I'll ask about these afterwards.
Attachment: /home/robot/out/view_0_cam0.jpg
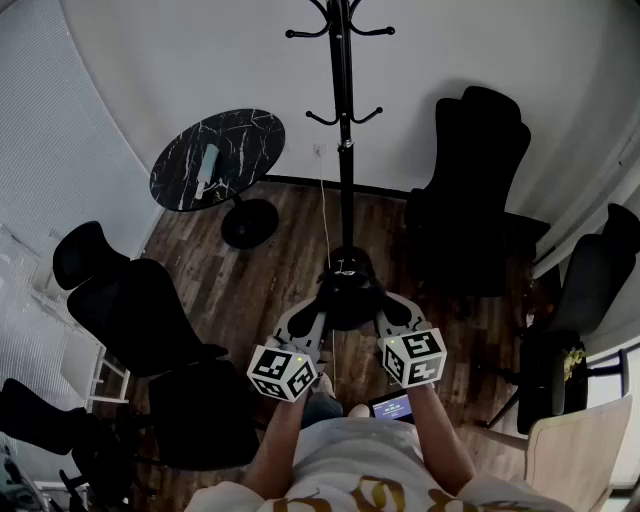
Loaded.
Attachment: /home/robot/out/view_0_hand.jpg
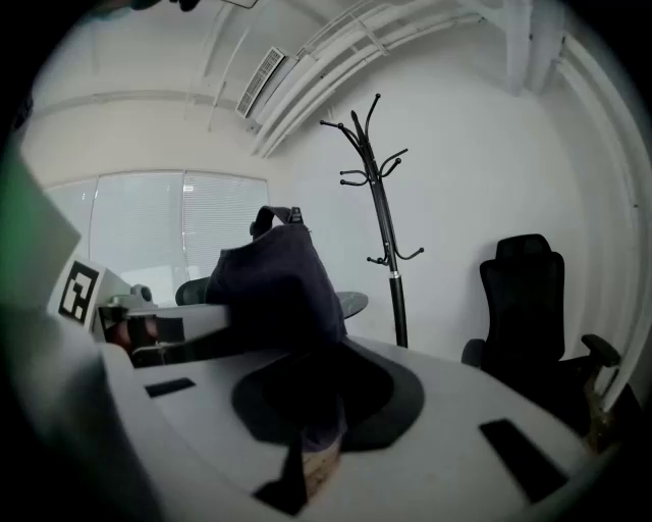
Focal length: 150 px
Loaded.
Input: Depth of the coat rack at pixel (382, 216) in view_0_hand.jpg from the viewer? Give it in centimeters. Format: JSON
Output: {"answer_cm": 55.7}
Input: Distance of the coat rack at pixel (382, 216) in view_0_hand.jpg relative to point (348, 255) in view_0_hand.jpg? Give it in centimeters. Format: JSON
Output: {"answer_cm": 96.1}
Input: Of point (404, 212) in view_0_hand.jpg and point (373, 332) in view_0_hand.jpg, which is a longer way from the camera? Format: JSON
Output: {"answer": "point (373, 332) in view_0_hand.jpg"}
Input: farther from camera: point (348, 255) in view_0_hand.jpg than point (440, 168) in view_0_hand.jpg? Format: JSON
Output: {"answer": true}
